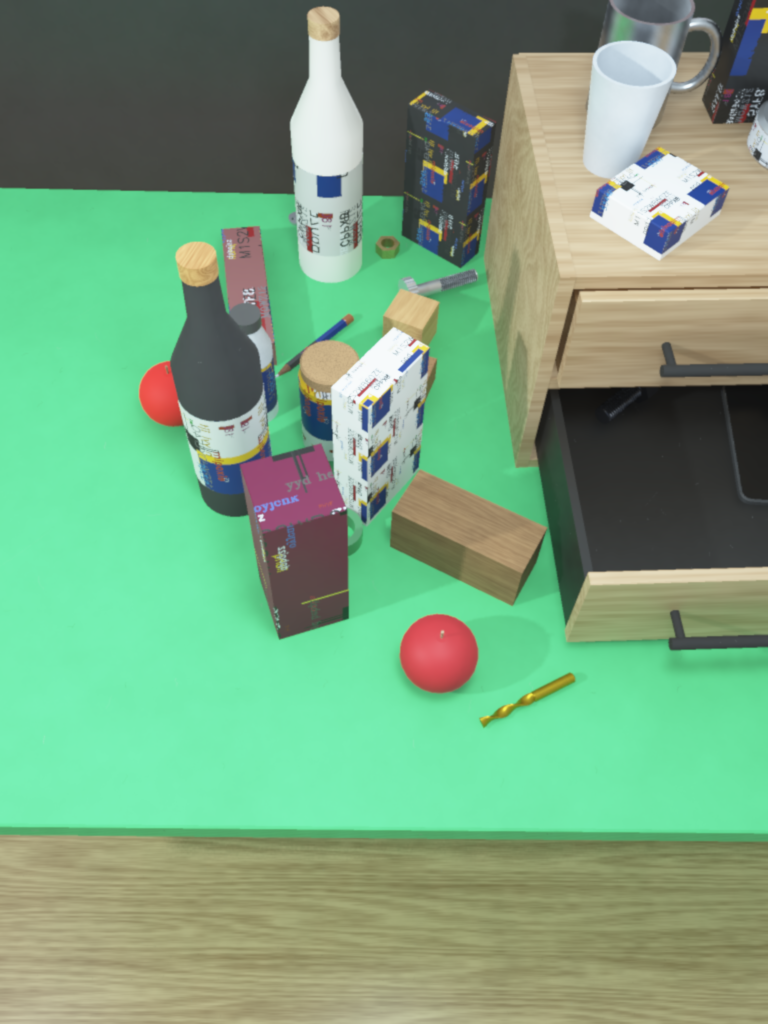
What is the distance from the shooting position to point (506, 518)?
0.872m

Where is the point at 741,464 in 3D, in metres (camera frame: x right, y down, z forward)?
(0.363, -0.048, 0.961)

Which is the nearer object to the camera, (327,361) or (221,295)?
(221,295)

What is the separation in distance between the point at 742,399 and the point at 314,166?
516mm

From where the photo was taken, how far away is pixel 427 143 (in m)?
1.045

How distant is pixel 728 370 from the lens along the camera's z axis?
0.801 metres

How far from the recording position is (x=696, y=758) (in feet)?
2.673

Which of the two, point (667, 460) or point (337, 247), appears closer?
point (667, 460)

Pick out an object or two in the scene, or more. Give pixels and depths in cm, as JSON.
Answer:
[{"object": "box", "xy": [299, 538], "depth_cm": 73.7}]

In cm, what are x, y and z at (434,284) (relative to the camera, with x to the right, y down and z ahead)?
(5.8, -26.2, 109.2)

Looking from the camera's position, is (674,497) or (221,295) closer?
(221,295)

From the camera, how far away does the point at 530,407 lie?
90.1 centimetres

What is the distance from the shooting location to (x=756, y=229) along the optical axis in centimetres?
80.3

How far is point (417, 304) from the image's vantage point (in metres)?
1.044

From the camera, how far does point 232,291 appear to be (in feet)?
3.484

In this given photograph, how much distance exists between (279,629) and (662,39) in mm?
605

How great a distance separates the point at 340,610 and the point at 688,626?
311 millimetres

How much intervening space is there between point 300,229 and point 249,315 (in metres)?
0.232
